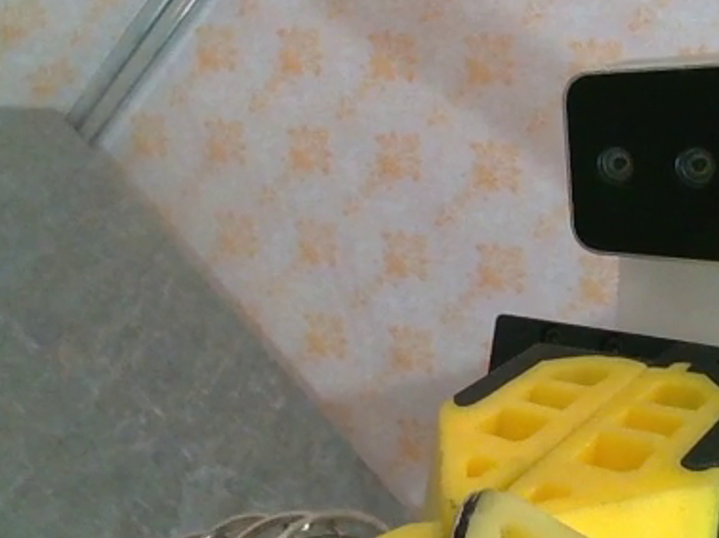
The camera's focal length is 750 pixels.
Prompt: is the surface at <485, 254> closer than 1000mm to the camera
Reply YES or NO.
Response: YES

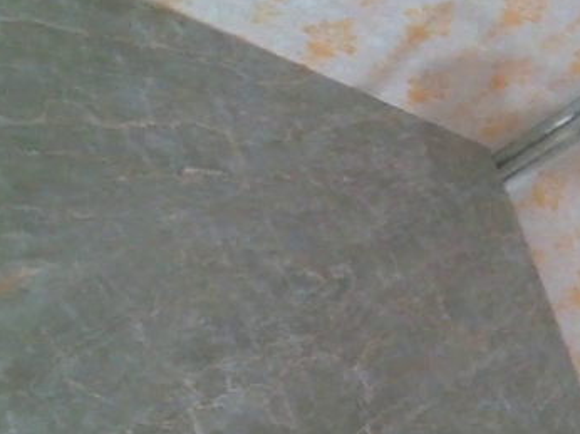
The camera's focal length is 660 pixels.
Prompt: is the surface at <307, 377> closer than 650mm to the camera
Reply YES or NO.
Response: YES

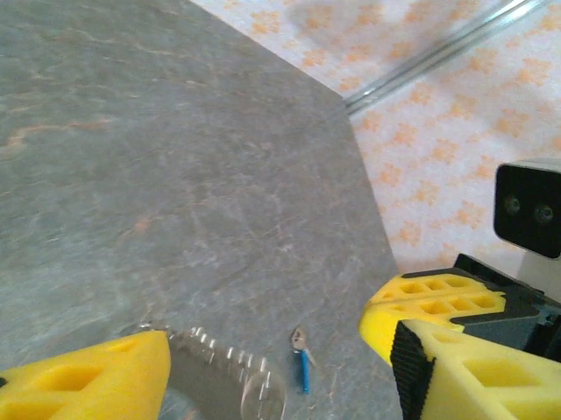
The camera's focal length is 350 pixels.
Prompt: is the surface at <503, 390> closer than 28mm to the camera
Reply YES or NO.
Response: NO

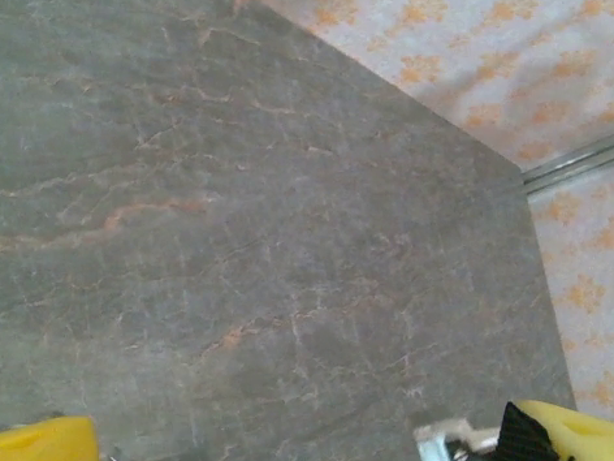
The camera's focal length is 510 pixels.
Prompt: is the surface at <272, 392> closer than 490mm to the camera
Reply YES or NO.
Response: YES

